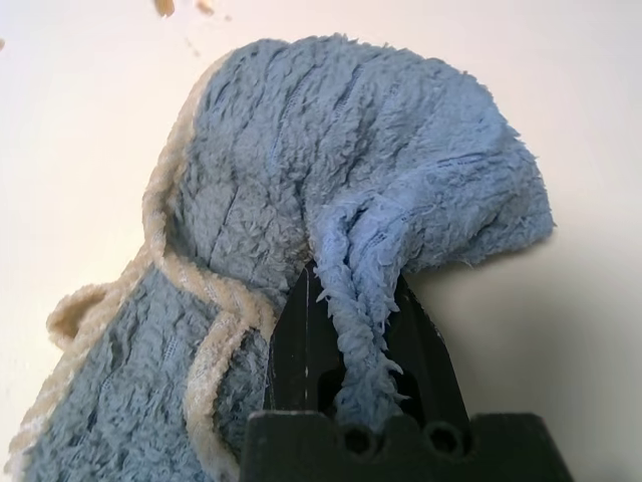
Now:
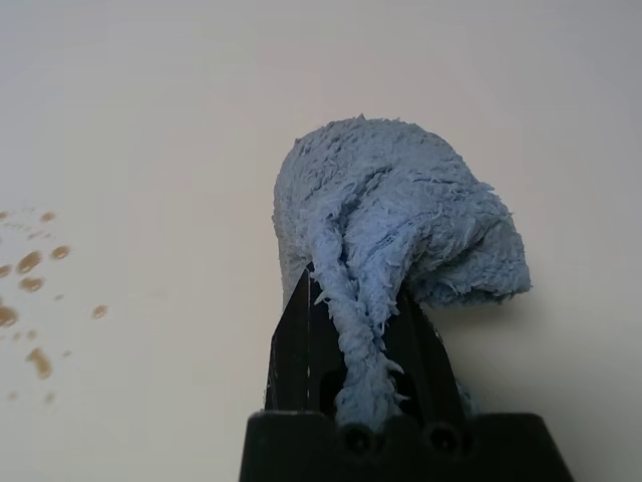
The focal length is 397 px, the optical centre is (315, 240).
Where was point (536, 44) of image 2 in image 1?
out of view
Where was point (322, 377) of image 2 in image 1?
on the gripper
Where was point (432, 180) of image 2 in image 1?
moved
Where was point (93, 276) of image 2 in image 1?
out of view
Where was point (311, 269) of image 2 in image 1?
on the gripper
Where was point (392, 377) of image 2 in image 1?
on the gripper
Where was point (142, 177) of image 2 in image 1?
out of view
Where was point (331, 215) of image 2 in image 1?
moved
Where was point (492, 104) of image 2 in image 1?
out of view
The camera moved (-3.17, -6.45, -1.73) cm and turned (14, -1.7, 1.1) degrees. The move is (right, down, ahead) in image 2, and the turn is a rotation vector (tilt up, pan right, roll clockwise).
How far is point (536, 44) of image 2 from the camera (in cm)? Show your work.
In image 1: out of view, so can't triangulate
Depth: about 26.3 cm
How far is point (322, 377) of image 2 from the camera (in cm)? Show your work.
In image 1: it moves with the camera, so can't triangulate
Depth: about 7.7 cm
